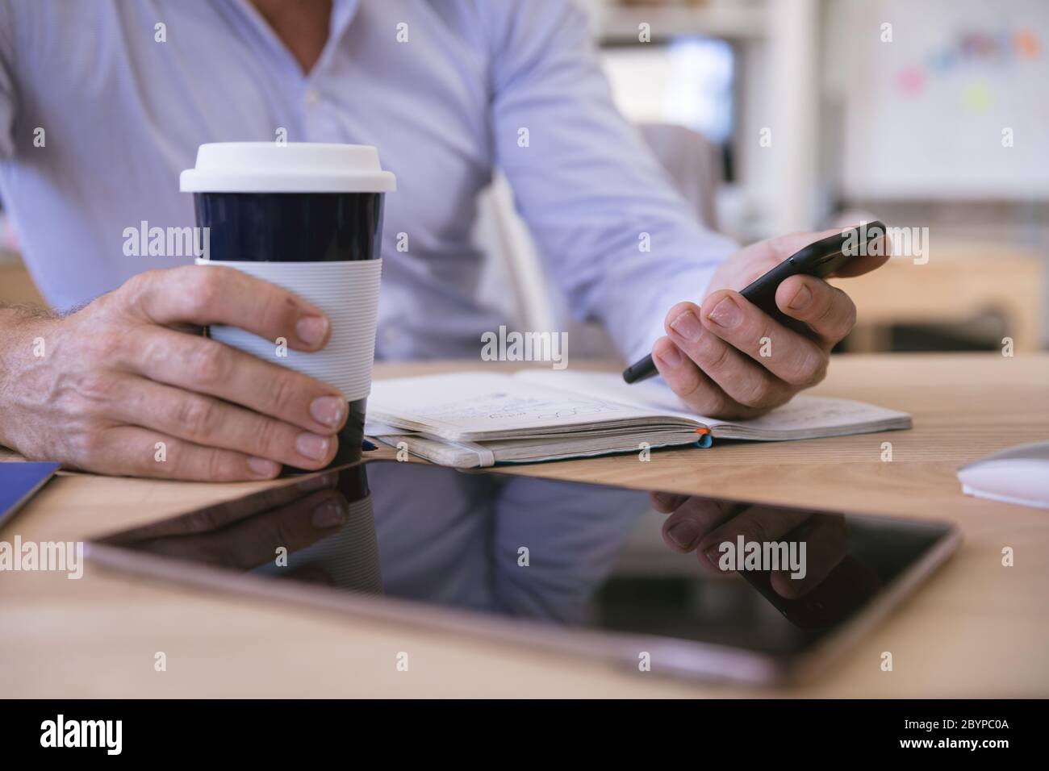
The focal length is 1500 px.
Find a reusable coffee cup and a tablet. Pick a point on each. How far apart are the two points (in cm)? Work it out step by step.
Reusable coffee cup: pixel (302, 248), depth ~ 62.0 cm
Tablet: pixel (553, 568), depth ~ 54.0 cm
Gap in the image plane ~ 15.9 cm
Depth gap = 62.0 - 54.0 = 8.0 cm
Total distance = sqrt(gap in the image plane**2 + depth gap**2) = sqrt(15.9**2 + 8.0**2) = 17.8 cm
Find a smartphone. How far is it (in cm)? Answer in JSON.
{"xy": [791, 265], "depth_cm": 68.0}
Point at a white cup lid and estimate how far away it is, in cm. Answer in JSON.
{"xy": [286, 169], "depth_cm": 60.7}
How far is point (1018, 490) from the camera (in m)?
0.61
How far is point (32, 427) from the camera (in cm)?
68.2
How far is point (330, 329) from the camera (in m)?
0.62
